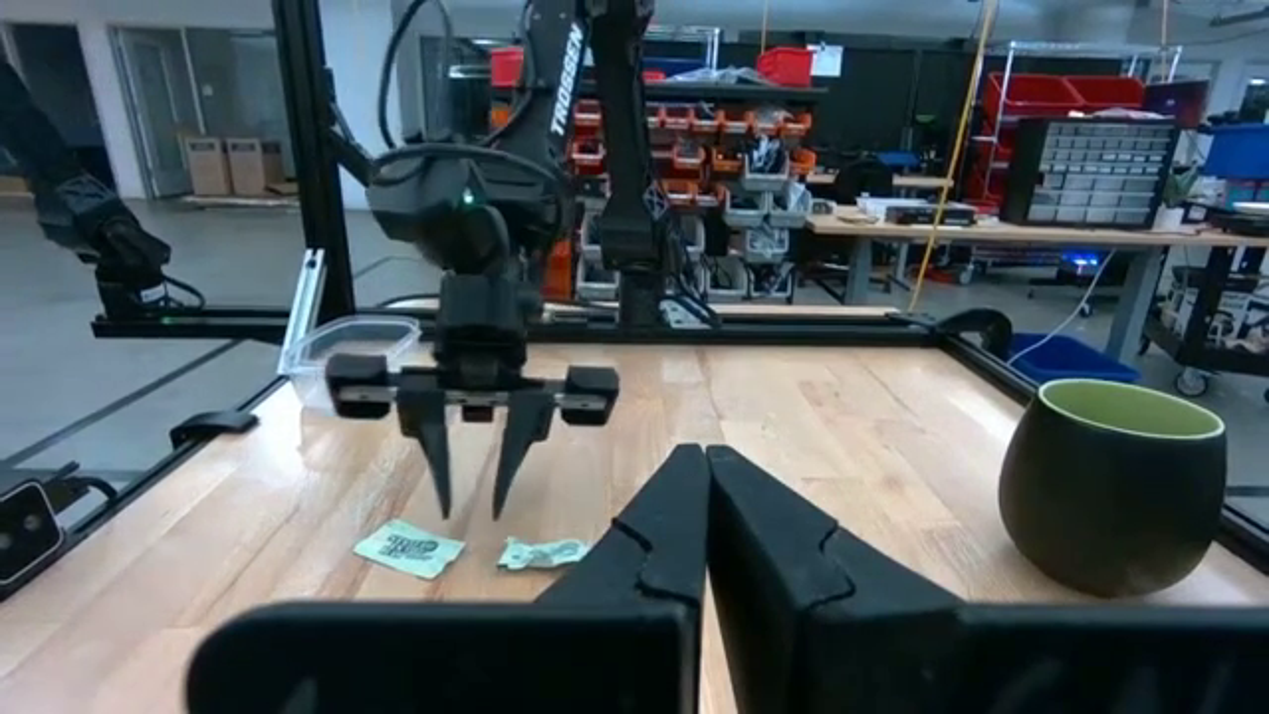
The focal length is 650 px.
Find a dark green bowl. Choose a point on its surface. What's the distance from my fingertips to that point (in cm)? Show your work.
Where the fingertips would meet: at (694, 468), depth ≈ 10.9 cm
Dark green bowl: at (1113, 476), depth ≈ 33.1 cm
Forward = object depth - fingertip depth = 33.1 - 10.9 = 22.2 cm
Right of the fingertips ≈ 24.0 cm
Down from the fingertips ≈ 4.3 cm
Total distance = √(forward² + right² + down²) = √(22.2² + 24.0² + 4.3²) = 33.0 cm
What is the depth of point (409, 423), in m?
0.39
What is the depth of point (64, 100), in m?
4.52
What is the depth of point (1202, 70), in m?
3.83
